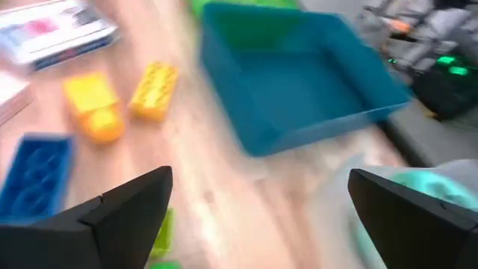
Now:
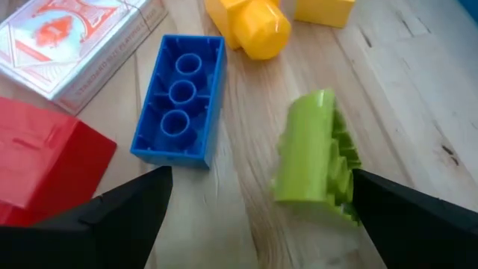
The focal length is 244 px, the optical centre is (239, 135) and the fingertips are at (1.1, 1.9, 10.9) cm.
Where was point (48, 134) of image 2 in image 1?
out of view
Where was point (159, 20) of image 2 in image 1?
[23, 106]
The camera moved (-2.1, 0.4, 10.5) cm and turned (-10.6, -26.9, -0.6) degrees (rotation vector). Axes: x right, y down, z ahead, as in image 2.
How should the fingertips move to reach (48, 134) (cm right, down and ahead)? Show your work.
Match in image 1: out of view, so can't triangulate
Depth: about 10.0 cm
Right of the camera = (x - centre x) * depth / focal length = (48 - 239) * 10.0 / 244 = -7.8 cm
Down from the camera = (y - centre y) * depth / focal length = (134 - 135) * 10.0 / 244 = 0.0 cm
From the fingertips = (right, down, depth) - fingertips = (-7.8, 0.0, 10.0) - (1.1, 1.9, 10.9) = (-8.9, -1.9, -0.9) cm
Would closing now pinch that exact spot? no
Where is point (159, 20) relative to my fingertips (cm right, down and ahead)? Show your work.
Match in image 1: (23, 106)
Lens distortion: small
With the camera's turn undone = (23, 106) rotated by (10.6, 26.9, 0.6) degrees = (172, 69)
Parallax in y = 69 - 20 = 49 px
Pixels from centre = 69 - 135 = -66 px
Depth = (focal length * move down - pixels from centre * move ahead) / parallax = (244 * 0.4 - (-66) * 10.5) / 49 = (97.6 - (-693)) / 49 = 790.6 / 49 = 16.1 cm
Right of the camera = (x - centre x) * depth / focal length = (159 - 239) * 16.1 / 244 = -5.3 cm
Down from the camera = (y - centre y) * depth / focal length = (20 - 135) * 16.1 / 244 = -7.6 cm
From the fingertips = (right, down, depth) - fingertips = (-5.3, -7.6, 16.1) - (1.1, 1.9, 10.9) = (-6.4, -9.5, 5.2) cm
Would closing now pinch that exact spot? no
